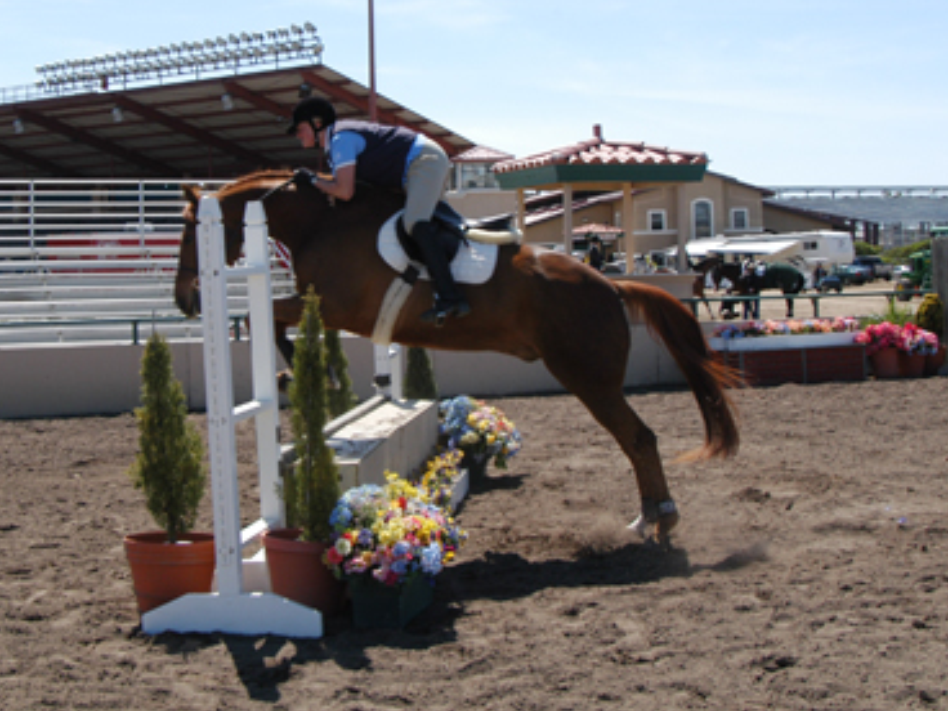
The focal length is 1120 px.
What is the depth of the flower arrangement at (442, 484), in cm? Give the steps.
Opposite edges: (449, 448), (449, 513)
Physical span ≈ 33.2 cm
Span in the image = 513 - 448 = 65 px
Depth = focal length × physical span / span in the image = 1120 × 33.2 / 65 = 572.1 cm
